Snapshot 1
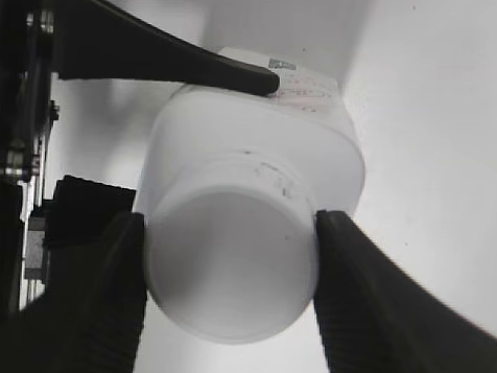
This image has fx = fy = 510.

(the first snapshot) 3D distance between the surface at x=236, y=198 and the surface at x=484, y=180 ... 16.4 centimetres.
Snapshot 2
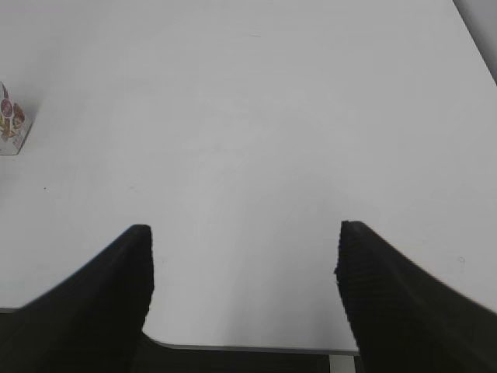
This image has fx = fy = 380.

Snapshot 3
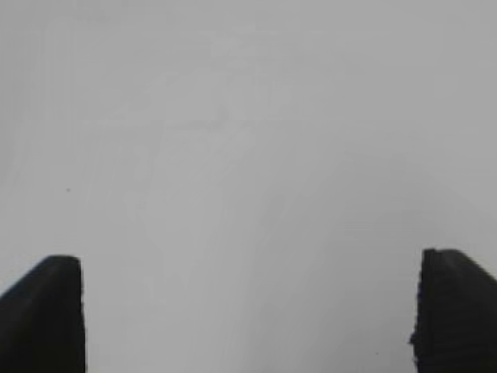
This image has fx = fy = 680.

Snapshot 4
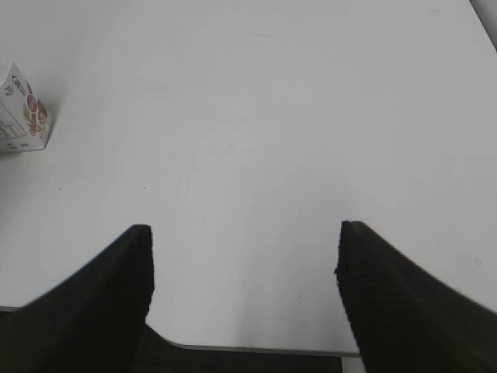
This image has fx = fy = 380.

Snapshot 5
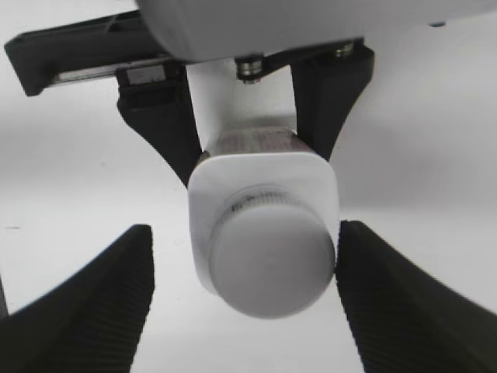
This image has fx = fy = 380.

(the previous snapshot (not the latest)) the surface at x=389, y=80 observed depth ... 48.6 centimetres.
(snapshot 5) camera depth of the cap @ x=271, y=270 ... 11.0 centimetres.
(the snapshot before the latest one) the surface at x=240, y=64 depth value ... 51.5 centimetres.
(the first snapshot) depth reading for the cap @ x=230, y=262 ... 10.5 centimetres.
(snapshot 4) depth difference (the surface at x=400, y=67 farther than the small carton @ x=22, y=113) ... 11.1 centimetres.
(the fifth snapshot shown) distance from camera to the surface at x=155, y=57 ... 13.5 centimetres.
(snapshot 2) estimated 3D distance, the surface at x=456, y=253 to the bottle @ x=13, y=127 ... 46.0 centimetres.
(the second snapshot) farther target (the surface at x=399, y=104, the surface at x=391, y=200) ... The surface at x=399, y=104.
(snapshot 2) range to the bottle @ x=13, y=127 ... 40.5 centimetres.
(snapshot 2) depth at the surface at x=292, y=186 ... 40.0 centimetres.
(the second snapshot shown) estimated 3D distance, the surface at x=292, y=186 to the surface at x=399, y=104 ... 18.4 centimetres.
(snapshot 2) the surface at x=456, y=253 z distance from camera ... 35.4 centimetres.
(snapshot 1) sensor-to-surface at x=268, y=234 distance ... 10.2 centimetres.
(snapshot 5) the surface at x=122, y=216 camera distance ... 24.0 centimetres.
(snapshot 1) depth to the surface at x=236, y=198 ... 10.0 centimetres.
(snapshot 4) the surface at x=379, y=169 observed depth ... 40.7 centimetres.
